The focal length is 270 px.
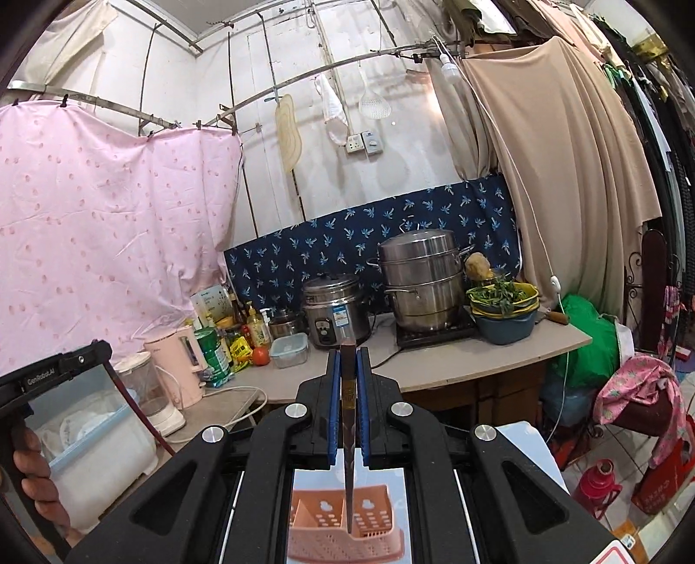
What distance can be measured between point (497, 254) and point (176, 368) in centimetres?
127.7

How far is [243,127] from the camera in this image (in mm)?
1245

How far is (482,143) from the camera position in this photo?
96.7 cm

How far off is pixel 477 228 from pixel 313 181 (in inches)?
32.36

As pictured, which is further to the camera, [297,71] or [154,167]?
[297,71]

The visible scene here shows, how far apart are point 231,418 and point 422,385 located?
20.64 inches

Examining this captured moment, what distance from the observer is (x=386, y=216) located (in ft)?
3.776

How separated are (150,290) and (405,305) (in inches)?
36.68

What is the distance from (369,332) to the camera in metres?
1.078

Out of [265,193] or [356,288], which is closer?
[356,288]

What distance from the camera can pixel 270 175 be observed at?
1.299 metres

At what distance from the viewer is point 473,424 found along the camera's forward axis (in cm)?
83.4

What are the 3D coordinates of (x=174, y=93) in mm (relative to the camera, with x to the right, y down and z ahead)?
(-1055, -1199, 1025)

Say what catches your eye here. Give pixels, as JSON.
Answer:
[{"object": "pink utensil holder", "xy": [322, 536]}, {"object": "dark brown chopstick", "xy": [349, 443]}]

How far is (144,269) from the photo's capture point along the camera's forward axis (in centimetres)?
78.9

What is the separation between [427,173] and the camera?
47.04 inches

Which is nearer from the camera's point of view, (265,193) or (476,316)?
(476,316)

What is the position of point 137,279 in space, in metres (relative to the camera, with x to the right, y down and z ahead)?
(-0.759, -0.043, 0.745)
